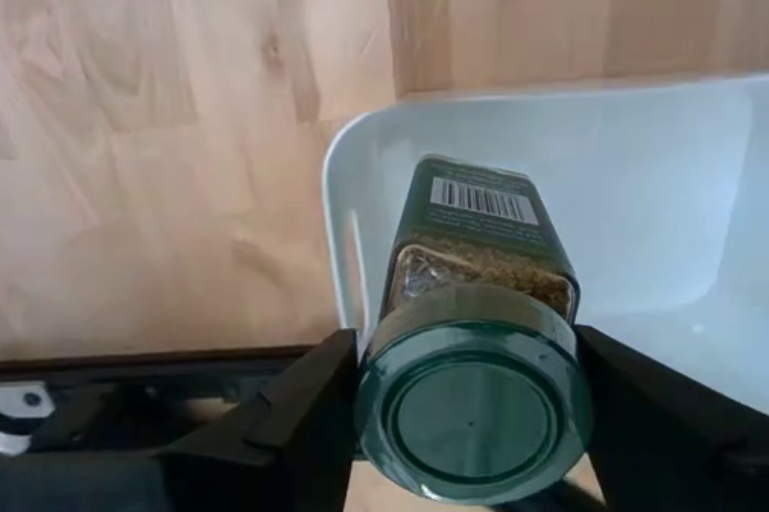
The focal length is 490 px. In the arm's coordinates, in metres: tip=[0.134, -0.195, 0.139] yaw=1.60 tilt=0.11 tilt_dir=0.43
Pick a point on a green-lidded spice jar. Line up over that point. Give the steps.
Green-lidded spice jar: pixel (471, 392)
Where the gripper would land: (456, 355)
Error right in the picture ≈ -0.001 m
Error up in the picture ≈ 0.008 m (measured in the arm's xy plane; from this camera angle, the point appears below the landing spot)
Picture right, in the arm's axes = (cos(yaw), sin(yaw)) = (cos(1.60), sin(1.60)) = (-0.029, 1.000)
Picture up, in the arm's axes = (-sin(yaw), cos(yaw)) = (-1.000, -0.029)
Move = error right × picture right + error up × picture up = -0.001 × (-0.029, 1.000) + 0.008 × (-1.000, -0.029) = (-0.008, -0.001) m
Target = tip + move = (0.134, -0.195) + (-0.008, -0.001) = (0.126, -0.196) m
Length of the move = √((-0.008)² + (-0.001)²) = 0.008 m
Lined up to begin with (within 0.02 m)? 0.008 < 0.02, so yes
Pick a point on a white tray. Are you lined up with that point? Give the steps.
White tray: pixel (681, 160)
Where the gripper would land: (456, 355)
Error right in the picture ≈ 0.126 m
Error up in the picture ≈ 0.009 m
Picture right, in the arm's axes = (cos(yaw), sin(yaw)) = (cos(1.60), sin(1.60)) = (-0.029, 1.000)
Picture up, in the arm's axes = (-sin(yaw), cos(yaw)) = (-1.000, -0.029)
Move = error right × picture right + error up × picture up = 0.126 × (-0.029, 1.000) + 0.009 × (-1.000, -0.029) = (-0.013, 0.126) m
Target = tip + move = (0.134, -0.195) + (-0.013, 0.126) = (0.121, -0.069) m
Length of the move = √((-0.013)² + 0.126²) = 0.127 m
Lined up (within 0.02 m)? 0.127 ≥ 0.02, so no
